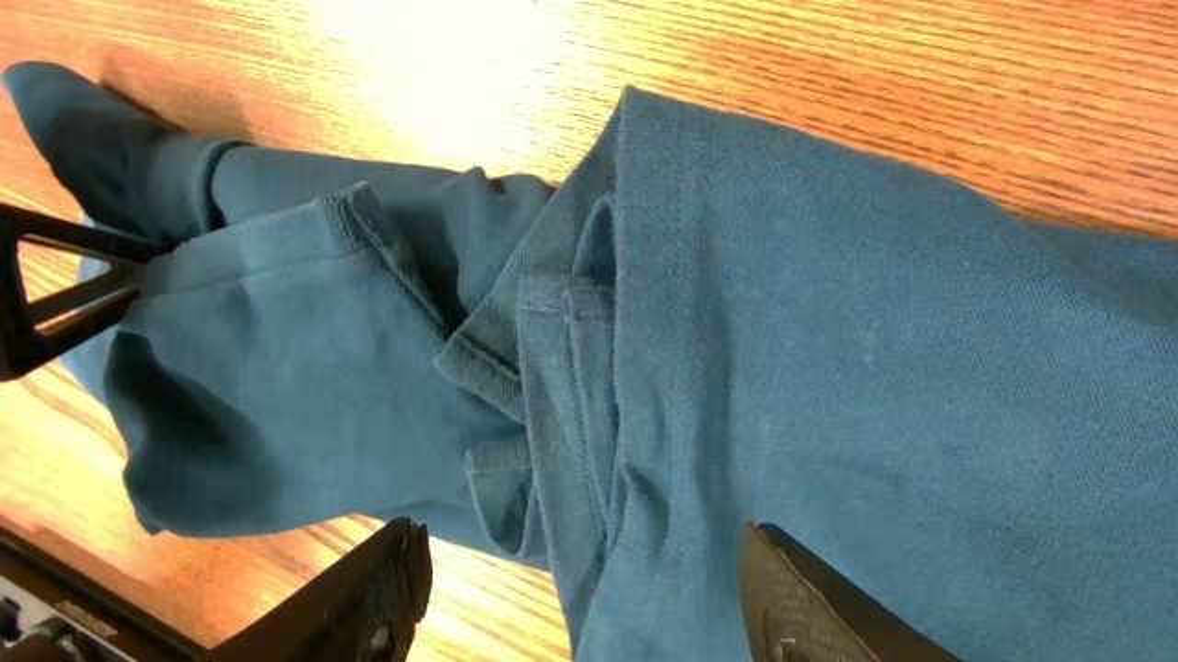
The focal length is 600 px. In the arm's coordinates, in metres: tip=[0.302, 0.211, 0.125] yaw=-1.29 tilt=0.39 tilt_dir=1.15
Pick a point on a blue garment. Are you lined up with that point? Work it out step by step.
Blue garment: at (762, 333)
Going straight down, the gripper lands at: (670, 399)
Error right in the picture ≈ 0.025 m
Error up in the picture ≈ 0.020 m
Picture right, in the arm's axes = (cos(yaw), sin(yaw)) = (cos(-1.29), sin(-1.29)) = (0.277, -0.961)
Picture up, in the arm's axes = (-sin(yaw), cos(yaw)) = (0.961, 0.277)
Move = error right × picture right + error up × picture up = 0.025 × (0.277, -0.961) + 0.020 × (0.961, 0.277) = (0.026, -0.018) m
Goal = tip + move = (0.302, 0.211) + (0.026, -0.018) = (0.328, 0.193) m
Length of the move = √(0.026² + (-0.018)²) = 0.032 m
Lined up (within 0.02 m)? 0.032 ≥ 0.02, so no
